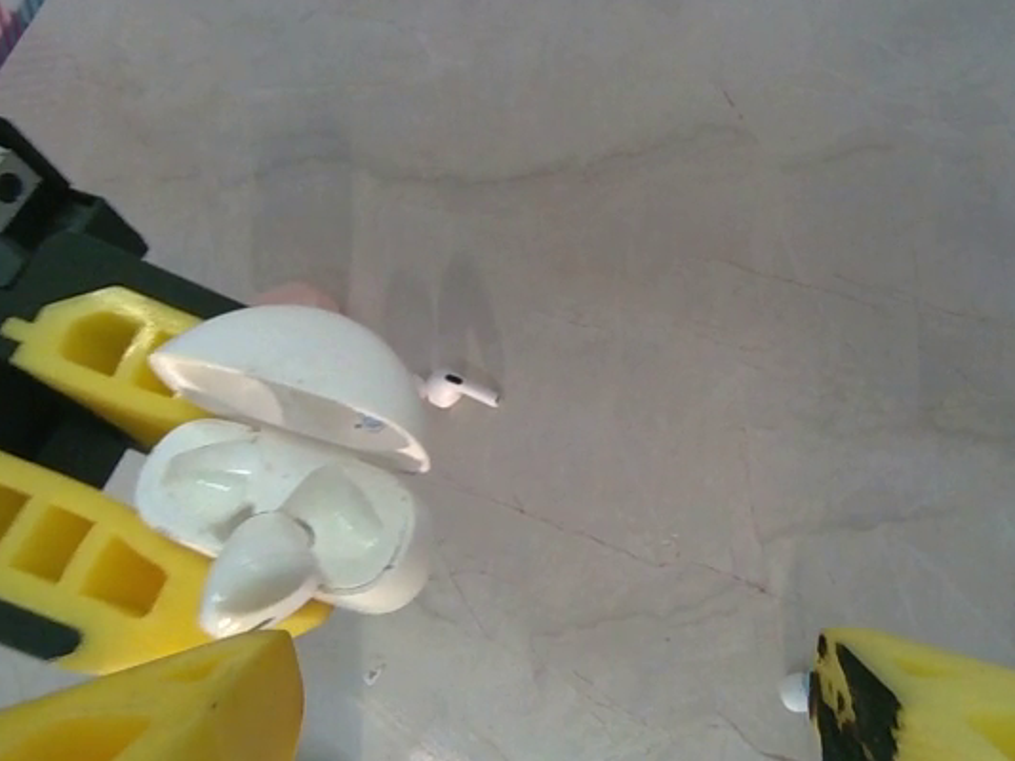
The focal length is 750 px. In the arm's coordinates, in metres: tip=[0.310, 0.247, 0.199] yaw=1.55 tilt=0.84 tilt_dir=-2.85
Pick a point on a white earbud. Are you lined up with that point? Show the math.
White earbud: at (446, 385)
Where the gripper would land if lowered vertically: (726, 650)
Gap right in the picture ≈ -0.104 m
Gap up in the picture ≈ 0.105 m
Picture right, in the arm's axes = (cos(yaw), sin(yaw)) = (cos(1.55), sin(1.55)) = (0.021, 1.000)
Picture up, in the arm's axes = (-sin(yaw), cos(yaw)) = (-1.000, 0.021)
Move = gap right · picture right + gap up · picture up = -0.104 · (0.021, 1.000) + 0.105 · (-1.000, 0.021) = (-0.107, -0.102) m
New position = tip + move = (0.310, 0.247) + (-0.107, -0.102) = (0.203, 0.145) m
Distance to move = √((-0.107)² + (-0.102)²) = 0.148 m
Lined up (within 0.02 m)? 0.148 ≥ 0.02, so no
